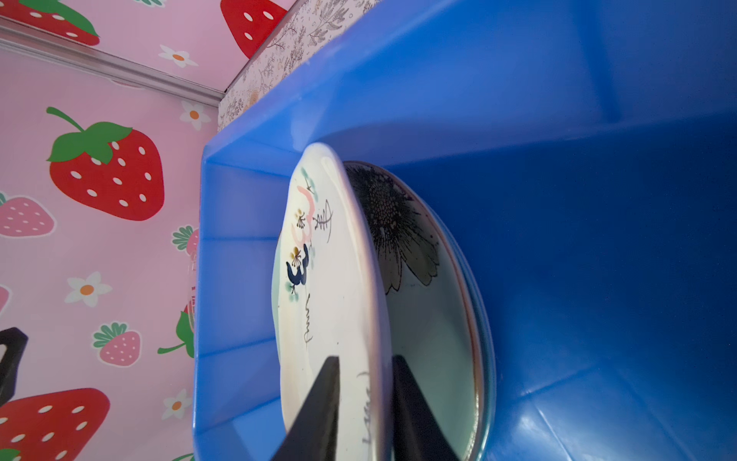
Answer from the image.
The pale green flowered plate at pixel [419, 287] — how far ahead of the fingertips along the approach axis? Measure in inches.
about 1.3 inches
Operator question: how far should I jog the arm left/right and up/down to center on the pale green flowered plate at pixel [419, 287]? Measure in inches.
right by 1.1 inches and up by 0.4 inches
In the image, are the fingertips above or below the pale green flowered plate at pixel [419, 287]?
below
